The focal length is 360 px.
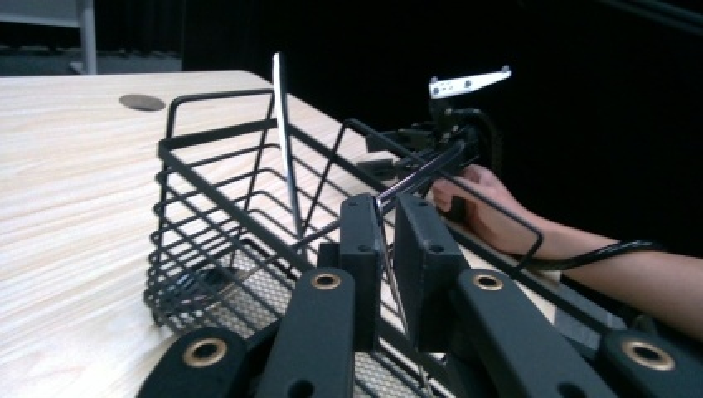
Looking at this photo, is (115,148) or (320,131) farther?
(320,131)

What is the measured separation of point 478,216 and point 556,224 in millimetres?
81

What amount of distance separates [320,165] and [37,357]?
32.8 cm

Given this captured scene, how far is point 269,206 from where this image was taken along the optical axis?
0.36 m

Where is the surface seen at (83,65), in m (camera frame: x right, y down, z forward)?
(-1.333, -0.667, 1.778)

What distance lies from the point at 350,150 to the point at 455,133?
188mm

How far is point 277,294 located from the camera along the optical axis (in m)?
0.26

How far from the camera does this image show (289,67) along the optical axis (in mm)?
1588

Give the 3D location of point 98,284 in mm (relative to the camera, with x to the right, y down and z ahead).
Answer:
(-164, 55, 231)

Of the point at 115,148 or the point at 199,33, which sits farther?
the point at 199,33

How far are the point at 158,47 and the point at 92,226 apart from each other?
2.46m

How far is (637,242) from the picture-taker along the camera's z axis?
35.0 cm

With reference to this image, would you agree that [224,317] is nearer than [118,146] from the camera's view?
Yes

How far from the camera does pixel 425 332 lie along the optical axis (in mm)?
81

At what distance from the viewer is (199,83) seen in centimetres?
54.9

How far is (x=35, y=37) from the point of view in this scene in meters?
1.86

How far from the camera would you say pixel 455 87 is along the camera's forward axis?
0.37 metres
